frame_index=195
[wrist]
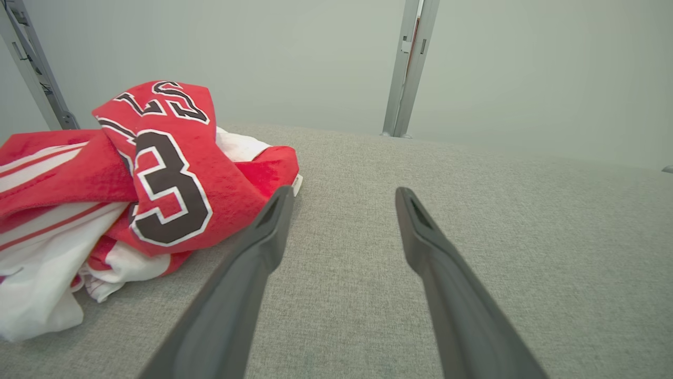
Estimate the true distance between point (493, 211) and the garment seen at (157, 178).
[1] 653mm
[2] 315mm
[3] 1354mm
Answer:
[2] 315mm
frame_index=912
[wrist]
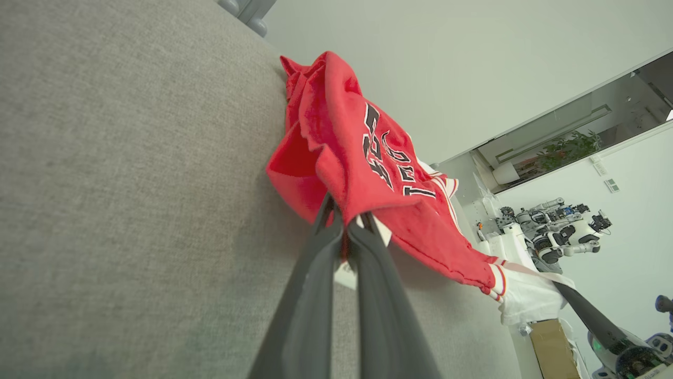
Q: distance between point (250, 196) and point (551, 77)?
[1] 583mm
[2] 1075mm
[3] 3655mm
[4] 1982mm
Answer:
[2] 1075mm
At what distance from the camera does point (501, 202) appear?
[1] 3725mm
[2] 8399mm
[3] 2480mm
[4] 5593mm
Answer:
[1] 3725mm
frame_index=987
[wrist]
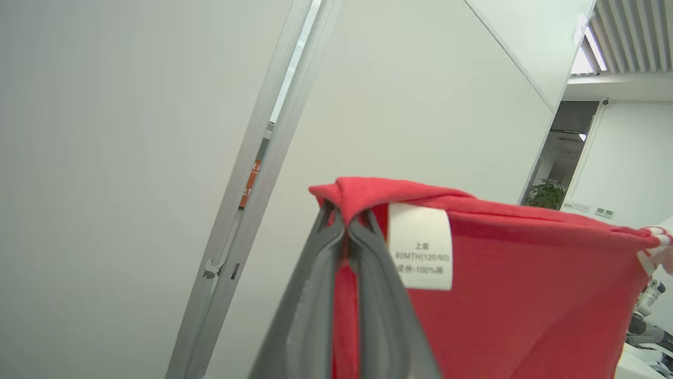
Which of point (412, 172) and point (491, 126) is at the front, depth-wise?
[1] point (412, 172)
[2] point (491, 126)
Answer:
[1] point (412, 172)
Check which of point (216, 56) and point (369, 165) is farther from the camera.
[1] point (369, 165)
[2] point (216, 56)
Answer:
[1] point (369, 165)
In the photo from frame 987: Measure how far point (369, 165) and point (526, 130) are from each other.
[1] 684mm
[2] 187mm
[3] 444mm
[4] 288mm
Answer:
[1] 684mm
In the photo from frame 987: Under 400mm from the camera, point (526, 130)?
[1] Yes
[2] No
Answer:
[2] No
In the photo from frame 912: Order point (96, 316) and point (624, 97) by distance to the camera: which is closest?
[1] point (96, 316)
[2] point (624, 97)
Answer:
[1] point (96, 316)
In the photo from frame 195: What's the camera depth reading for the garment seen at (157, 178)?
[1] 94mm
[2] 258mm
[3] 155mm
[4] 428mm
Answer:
[3] 155mm
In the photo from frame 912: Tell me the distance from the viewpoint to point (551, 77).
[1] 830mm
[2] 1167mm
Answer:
[1] 830mm
